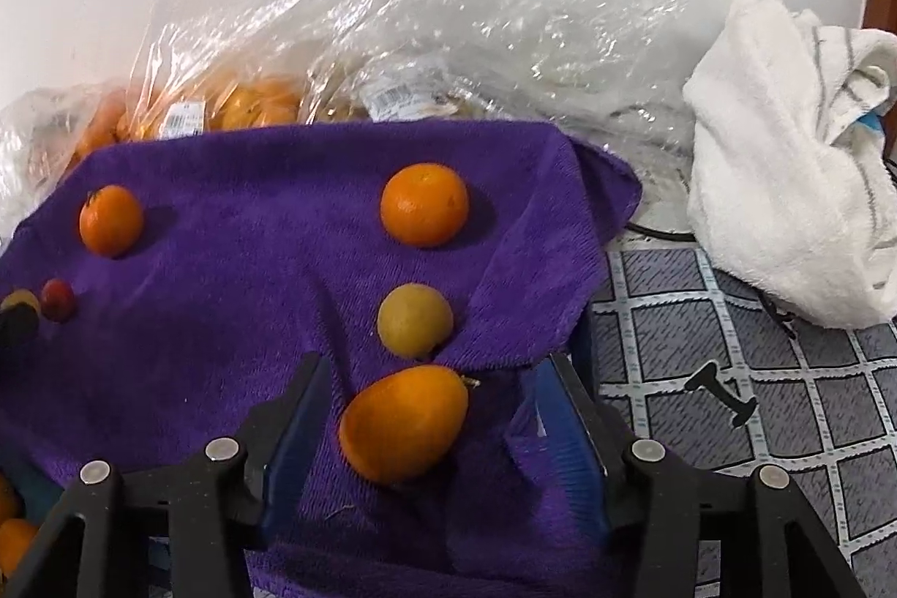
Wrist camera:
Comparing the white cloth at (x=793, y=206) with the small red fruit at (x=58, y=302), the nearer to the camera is the white cloth.
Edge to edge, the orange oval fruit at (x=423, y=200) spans 3.9cm.
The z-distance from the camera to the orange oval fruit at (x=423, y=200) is 19.3cm.
